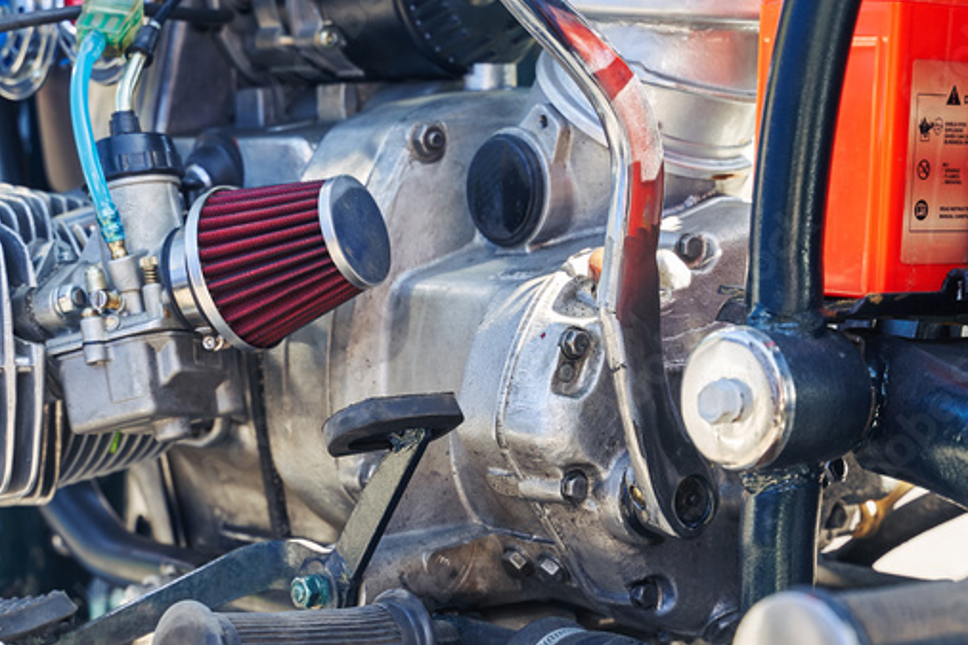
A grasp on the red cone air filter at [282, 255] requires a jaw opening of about 0.07 metres.
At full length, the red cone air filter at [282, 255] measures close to 0.11 metres.
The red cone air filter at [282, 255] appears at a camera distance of 1.32 metres.
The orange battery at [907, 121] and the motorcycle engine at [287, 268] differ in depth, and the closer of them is the orange battery.
